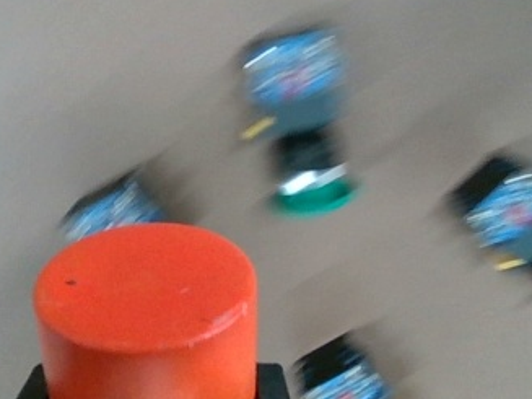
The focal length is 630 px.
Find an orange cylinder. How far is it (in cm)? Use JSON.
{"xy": [145, 306], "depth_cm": 12.2}
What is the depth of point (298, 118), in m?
0.265
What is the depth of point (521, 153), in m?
0.297
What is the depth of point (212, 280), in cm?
12.8
